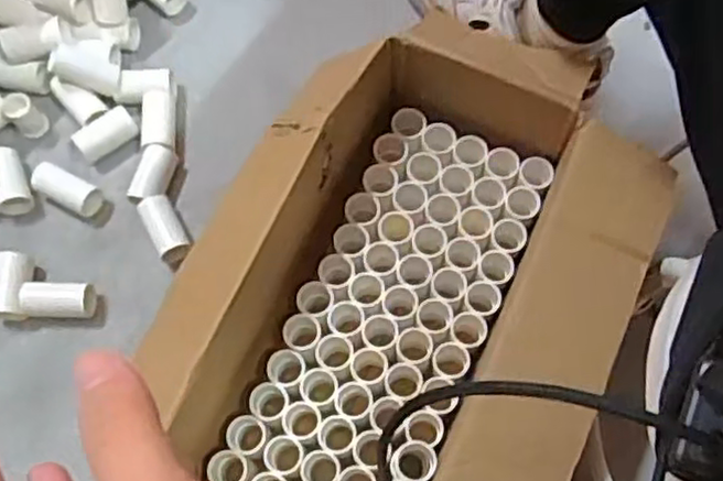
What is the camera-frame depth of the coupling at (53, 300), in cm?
61.9
